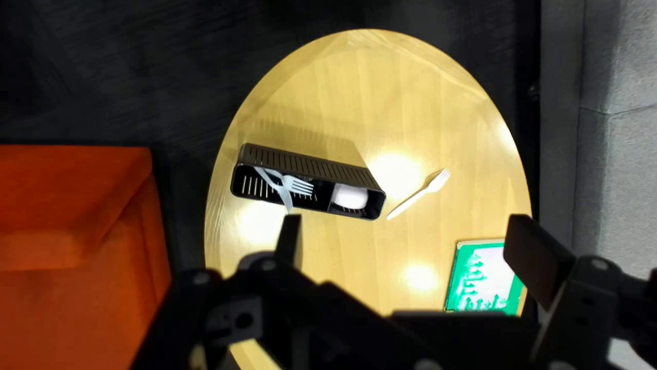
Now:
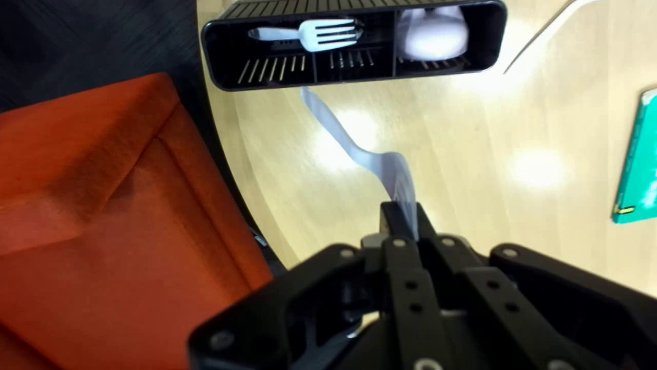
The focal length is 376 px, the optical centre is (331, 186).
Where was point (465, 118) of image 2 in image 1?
[362, 236]
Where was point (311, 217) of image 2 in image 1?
hidden
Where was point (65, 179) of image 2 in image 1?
[80, 223]
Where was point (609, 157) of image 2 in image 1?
[440, 275]
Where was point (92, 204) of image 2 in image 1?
[92, 245]
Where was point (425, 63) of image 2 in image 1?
[344, 208]
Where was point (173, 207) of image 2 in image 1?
[131, 257]
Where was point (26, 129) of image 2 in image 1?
[22, 170]
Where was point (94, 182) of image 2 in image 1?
[97, 229]
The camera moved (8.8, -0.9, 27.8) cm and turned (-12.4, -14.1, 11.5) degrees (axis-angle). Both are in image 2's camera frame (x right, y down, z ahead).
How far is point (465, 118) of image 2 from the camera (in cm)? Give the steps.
Match in image 1: (362, 236)
Lens distortion: small
Corrected for the turn = (362, 236) rotated by (12.4, 14.1, -11.5) degrees = (460, 138)
Shift in y = 138 - 118 = 20 px
Pixels from centre = 138 - 186 = -48 px
Depth = (focal length * move down - pixels from centre * move ahead) / shift = (376 * (-0.9) - (-48) * 27.8) / 20 = (-338.4 - (-1334.4)) / 20 = 996 / 20 = 49.8 cm
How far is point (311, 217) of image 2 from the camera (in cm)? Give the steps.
Match in image 1: hidden, so can't triangulate
Depth by eye ~ 61.8 cm
